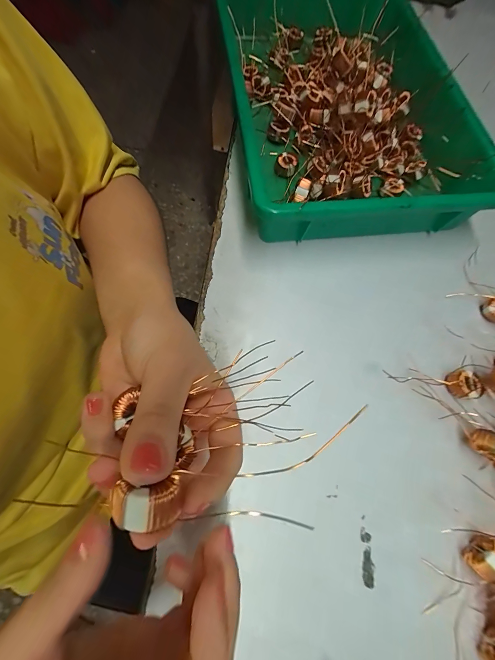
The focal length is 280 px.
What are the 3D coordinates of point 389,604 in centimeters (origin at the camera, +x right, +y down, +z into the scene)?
(9.8, 18.7, 20.2)

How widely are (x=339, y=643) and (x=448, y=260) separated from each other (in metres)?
0.330

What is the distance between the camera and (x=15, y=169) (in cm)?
18.8

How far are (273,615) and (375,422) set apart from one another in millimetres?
149

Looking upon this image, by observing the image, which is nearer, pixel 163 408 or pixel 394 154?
pixel 163 408

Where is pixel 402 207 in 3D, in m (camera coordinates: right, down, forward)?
(0.131, -0.104, 0.232)

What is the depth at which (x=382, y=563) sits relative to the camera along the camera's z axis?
0.683 ft

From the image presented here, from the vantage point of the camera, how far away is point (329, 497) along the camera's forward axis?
0.217 meters

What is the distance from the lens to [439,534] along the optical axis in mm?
215

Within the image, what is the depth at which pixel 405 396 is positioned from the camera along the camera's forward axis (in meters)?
0.245

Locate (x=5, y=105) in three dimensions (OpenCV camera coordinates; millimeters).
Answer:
(-153, -142, 169)

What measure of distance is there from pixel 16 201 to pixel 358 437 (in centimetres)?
30.0

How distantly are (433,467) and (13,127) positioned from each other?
0.393 m

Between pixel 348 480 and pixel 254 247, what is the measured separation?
0.721 ft

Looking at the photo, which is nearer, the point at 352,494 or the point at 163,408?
the point at 163,408

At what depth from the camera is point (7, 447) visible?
192 mm

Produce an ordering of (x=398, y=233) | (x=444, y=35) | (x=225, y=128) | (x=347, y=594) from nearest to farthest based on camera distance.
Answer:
1. (x=347, y=594)
2. (x=398, y=233)
3. (x=444, y=35)
4. (x=225, y=128)

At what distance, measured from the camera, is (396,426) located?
239 mm

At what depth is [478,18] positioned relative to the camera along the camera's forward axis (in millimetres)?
445

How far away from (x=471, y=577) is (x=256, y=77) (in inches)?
19.89

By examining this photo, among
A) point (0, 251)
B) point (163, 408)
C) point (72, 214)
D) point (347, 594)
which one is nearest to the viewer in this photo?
point (163, 408)

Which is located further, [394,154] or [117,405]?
[394,154]

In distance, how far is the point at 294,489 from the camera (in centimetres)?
21.3
